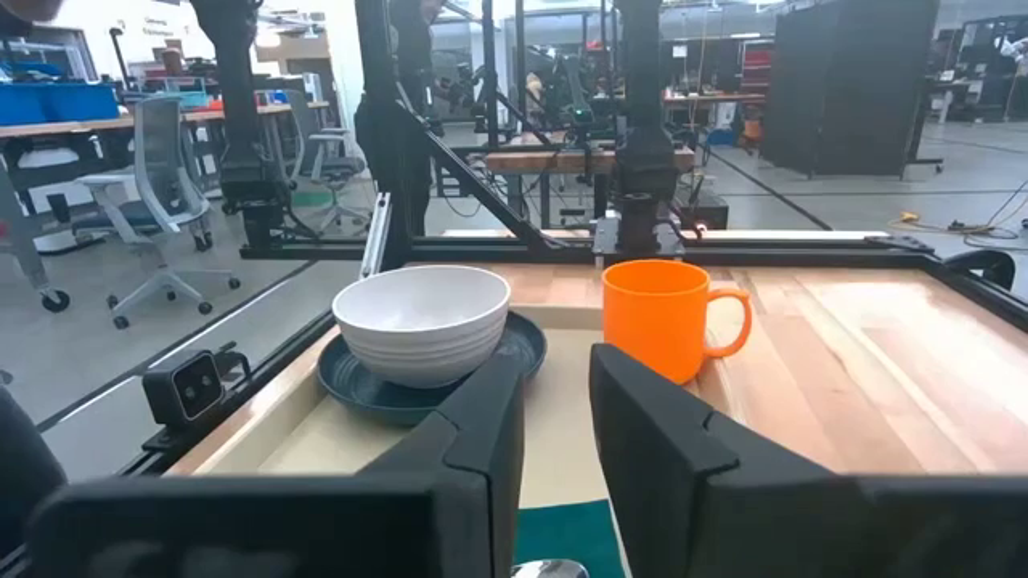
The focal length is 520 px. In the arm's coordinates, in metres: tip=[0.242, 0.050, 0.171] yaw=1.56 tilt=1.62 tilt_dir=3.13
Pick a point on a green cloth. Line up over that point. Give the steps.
Green cloth: at (566, 532)
Spot straight below the gripper: below the picture
Offset right in the picture ≈ 0.011 m
Offset up in the picture ≈ 0.135 m
Picture right, in the arm's axes = (cos(yaw), sin(yaw)) = (cos(1.56), sin(1.56)) = (0.011, 1.000)
Picture up, in the arm's axes = (-sin(yaw), cos(yaw)) = (-1.000, 0.011)
Move = offset right × picture right + offset up × picture up = 0.011 × (0.011, 1.000) + 0.135 × (-1.000, 0.011) = (-0.135, 0.012) m
New position = tip + move = (0.242, 0.050) + (-0.135, 0.012) = (0.107, 0.062) m
Distance to move = √((-0.135)² + 0.012²) = 0.136 m
Lined up to begin with (within 0.02 m)? 0.136 ≥ 0.02, so no
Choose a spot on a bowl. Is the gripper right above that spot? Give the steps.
Bowl: at (420, 313)
Spot straight below the gripper: below the picture
Offset right in the picture ≈ -0.109 m
Offset up in the picture ≈ 0.373 m
Picture right, in the arm's axes = (cos(yaw), sin(yaw)) = (cos(1.56), sin(1.56)) = (0.011, 1.000)
Picture up, in the arm's axes = (-sin(yaw), cos(yaw)) = (-1.000, 0.011)
Move = offset right × picture right + offset up × picture up = -0.109 × (0.011, 1.000) + 0.373 × (-1.000, 0.011) = (-0.374, -0.105) m
New position = tip + move = (0.242, 0.050) + (-0.374, -0.105) = (-0.132, -0.055) m
Distance to move = √((-0.374)² + (-0.105)²) = 0.388 m
Lined up (within 0.02 m)? 0.388 ≥ 0.02, so no
